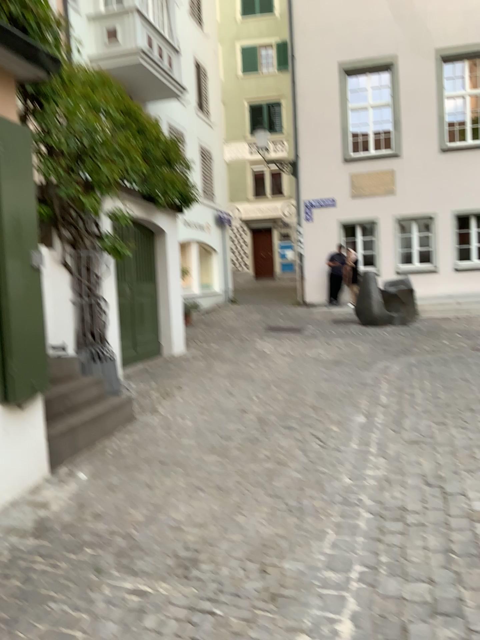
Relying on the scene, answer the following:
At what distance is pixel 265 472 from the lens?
3.70m

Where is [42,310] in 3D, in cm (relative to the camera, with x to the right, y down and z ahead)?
(-133, -5, 359)

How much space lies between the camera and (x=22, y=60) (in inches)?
125

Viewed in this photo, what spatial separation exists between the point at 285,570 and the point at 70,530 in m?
1.19

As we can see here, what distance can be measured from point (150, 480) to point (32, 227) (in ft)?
5.84

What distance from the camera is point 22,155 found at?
320cm

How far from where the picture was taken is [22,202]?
321cm

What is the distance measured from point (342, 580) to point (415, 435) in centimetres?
211

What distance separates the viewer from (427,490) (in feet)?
11.0

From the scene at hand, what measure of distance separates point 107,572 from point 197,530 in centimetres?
55

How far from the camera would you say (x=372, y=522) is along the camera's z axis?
9.82ft

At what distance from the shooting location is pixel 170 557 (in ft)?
8.70

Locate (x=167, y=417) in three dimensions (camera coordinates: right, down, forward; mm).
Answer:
(-665, 900, 4852)

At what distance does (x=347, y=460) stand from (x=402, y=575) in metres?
1.45

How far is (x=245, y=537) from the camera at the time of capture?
2.85 meters

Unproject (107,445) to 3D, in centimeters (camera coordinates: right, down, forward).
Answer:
(-103, 98, 412)

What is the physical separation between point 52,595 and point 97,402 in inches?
87.2

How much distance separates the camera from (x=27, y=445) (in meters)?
3.43
